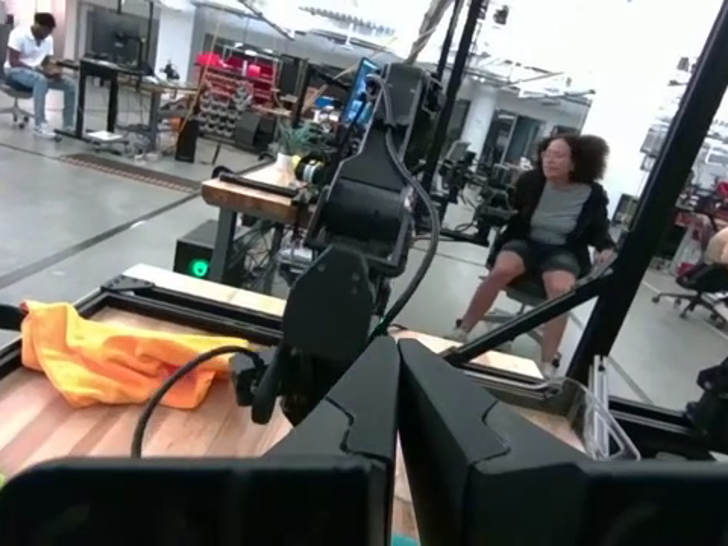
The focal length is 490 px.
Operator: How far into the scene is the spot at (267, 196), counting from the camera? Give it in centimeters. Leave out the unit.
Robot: 173
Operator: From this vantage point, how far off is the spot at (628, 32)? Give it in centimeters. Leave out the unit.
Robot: 438
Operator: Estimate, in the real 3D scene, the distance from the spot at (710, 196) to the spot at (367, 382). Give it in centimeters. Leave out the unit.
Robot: 528
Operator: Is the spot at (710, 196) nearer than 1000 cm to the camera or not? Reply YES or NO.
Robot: YES.
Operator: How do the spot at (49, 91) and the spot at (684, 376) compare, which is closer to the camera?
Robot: spot at (684, 376)
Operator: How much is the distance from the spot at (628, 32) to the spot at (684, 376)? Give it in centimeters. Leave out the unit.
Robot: 307
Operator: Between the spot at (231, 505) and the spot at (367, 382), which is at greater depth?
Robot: spot at (367, 382)
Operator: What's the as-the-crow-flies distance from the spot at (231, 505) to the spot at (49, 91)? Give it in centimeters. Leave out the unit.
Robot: 600
